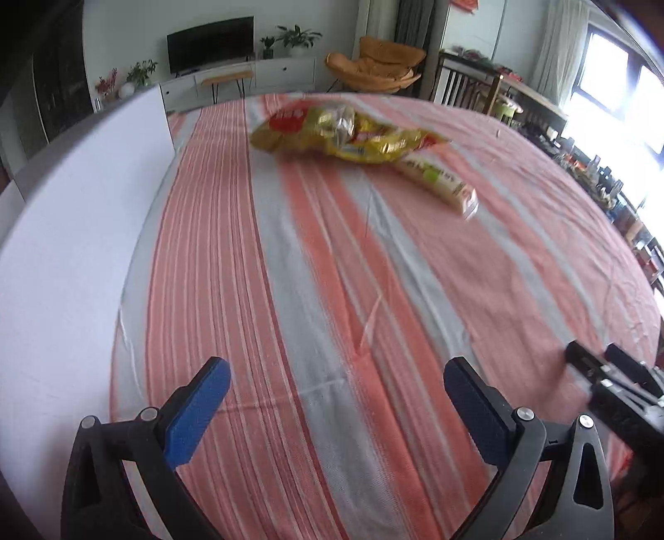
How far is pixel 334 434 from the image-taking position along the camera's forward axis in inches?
4.40

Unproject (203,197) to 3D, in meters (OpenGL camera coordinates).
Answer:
(-0.122, 0.083, -0.205)

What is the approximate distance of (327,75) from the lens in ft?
6.461

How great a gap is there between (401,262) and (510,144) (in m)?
0.516

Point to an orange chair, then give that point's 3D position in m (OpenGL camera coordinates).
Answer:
(378, 67), at (0.349, 1.793, -1.506)

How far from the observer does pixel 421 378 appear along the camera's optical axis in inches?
5.17

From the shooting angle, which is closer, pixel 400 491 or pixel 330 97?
pixel 400 491

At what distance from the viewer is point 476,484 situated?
94 millimetres

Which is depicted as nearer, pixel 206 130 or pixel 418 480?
pixel 418 480

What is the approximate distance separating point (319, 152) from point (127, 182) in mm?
201

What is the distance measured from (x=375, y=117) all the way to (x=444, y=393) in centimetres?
40.4

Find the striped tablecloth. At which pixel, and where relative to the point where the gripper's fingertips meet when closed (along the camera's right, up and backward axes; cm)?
[332, 270], offset (-0.2, 4.5, -3.8)

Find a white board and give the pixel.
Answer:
(75,233)

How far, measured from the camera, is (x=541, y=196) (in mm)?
284

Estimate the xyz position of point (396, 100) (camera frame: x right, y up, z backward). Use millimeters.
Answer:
(137, 416, -452)

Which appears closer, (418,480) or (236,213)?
(418,480)

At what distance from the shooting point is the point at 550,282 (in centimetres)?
18.3

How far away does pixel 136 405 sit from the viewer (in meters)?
0.103

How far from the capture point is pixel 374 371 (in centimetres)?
13.2

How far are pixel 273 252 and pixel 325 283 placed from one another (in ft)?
0.145

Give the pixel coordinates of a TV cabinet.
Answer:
[284,74]
